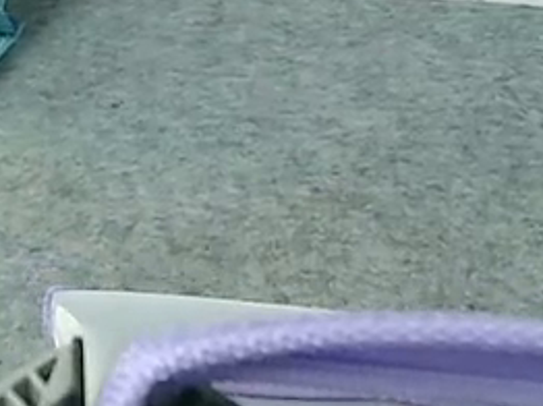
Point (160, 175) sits 16.5 in from the camera.
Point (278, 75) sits 18.8 in from the camera.
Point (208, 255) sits 15.1 in from the camera.
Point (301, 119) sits 17.8 in from the camera.
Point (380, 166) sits 16.8 in from the camera.
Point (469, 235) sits 15.6 in from the camera.
